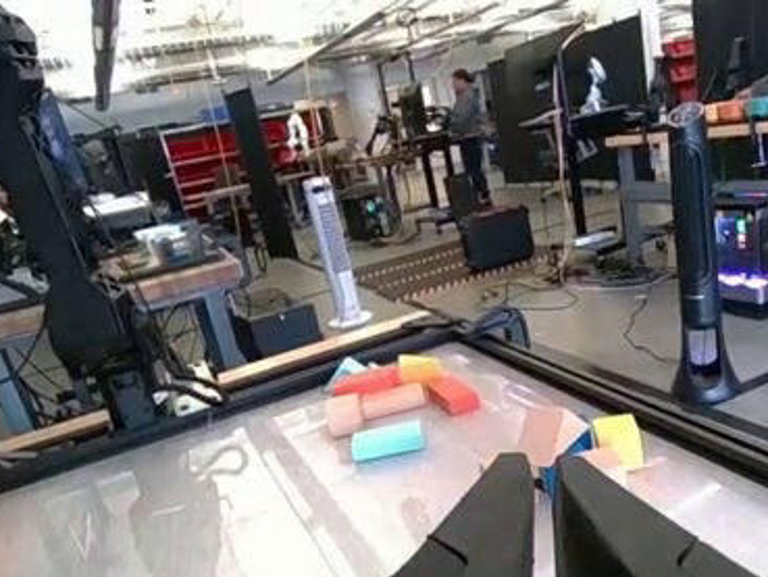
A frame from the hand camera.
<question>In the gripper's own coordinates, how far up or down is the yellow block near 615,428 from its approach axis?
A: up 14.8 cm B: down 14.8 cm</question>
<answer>B</answer>
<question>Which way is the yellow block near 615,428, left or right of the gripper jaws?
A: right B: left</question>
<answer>A</answer>
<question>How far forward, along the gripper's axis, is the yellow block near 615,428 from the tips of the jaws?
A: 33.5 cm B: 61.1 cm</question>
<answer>A</answer>
